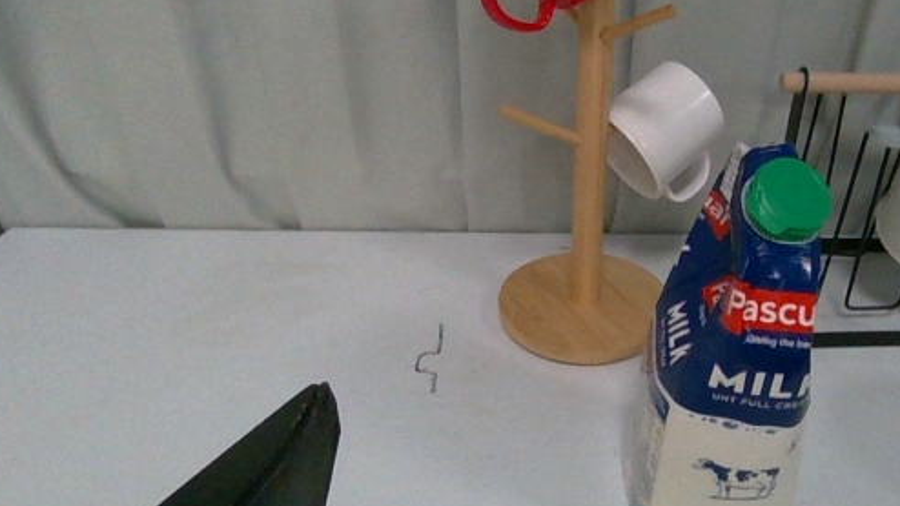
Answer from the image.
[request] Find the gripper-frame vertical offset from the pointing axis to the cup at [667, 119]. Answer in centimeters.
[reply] Go 9.7 centimeters down.
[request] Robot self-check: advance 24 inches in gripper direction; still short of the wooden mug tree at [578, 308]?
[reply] No.
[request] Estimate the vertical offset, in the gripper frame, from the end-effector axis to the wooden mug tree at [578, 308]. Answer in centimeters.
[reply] It's 23.4 centimeters down.
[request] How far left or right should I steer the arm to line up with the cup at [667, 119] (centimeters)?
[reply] Close to 6.3 centimeters to the right.
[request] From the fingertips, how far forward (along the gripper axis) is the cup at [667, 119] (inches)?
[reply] About 14.3 inches, forward only.
